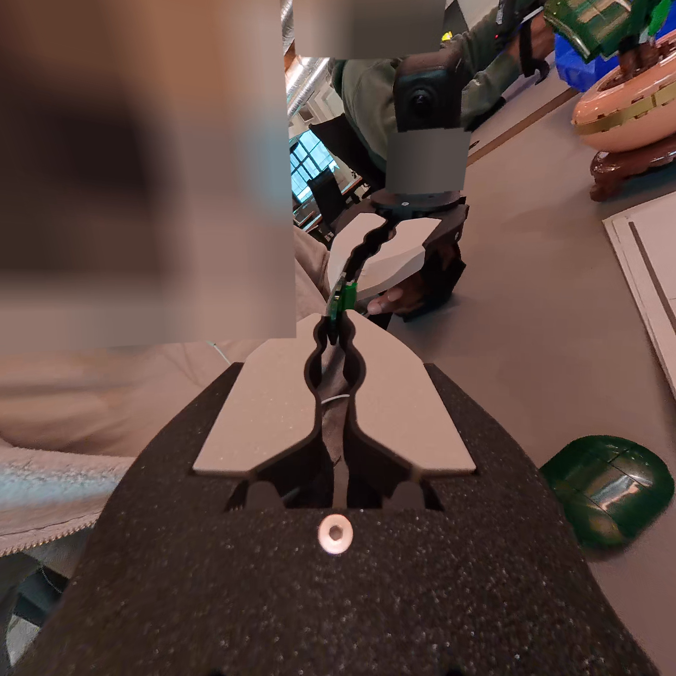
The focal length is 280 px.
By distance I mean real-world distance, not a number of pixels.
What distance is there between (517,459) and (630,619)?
0.253ft

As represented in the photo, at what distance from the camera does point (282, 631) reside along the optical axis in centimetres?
3.9

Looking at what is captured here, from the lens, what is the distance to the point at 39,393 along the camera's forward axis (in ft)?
0.603

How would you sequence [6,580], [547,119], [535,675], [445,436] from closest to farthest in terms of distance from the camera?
[535,675] < [445,436] < [6,580] < [547,119]

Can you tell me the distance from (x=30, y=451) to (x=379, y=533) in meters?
0.210

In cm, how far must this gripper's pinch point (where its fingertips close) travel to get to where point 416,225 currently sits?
10.4

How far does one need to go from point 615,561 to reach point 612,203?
247 millimetres

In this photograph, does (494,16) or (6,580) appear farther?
(494,16)

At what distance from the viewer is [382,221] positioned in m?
0.209

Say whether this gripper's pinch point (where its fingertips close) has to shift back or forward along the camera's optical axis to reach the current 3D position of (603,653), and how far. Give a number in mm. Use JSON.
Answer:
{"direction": "back", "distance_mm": 104}

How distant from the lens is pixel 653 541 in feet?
0.306

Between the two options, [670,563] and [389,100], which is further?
[389,100]

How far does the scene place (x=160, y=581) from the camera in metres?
0.044

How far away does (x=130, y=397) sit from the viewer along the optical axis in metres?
0.206

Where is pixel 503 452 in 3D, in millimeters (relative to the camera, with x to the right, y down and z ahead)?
(39, 27, 67)

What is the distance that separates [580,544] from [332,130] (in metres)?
1.150

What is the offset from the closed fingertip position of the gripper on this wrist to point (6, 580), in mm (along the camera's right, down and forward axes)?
(-205, 162, 34)

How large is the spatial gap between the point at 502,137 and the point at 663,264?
506mm

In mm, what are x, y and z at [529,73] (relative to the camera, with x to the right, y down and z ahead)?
(437, -604, 647)

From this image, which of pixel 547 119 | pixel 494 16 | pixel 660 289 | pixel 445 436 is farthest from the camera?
pixel 494 16

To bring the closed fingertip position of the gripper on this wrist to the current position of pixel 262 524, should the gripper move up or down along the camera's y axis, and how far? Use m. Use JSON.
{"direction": "down", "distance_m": 0.044}

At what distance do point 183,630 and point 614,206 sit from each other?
0.321 metres

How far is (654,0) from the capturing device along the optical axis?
15.7 centimetres

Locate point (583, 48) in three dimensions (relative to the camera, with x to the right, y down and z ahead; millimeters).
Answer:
(175, -206, 202)

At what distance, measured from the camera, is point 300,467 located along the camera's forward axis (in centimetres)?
7.0

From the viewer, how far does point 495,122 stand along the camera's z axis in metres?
0.621

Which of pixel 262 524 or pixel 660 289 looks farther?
pixel 660 289
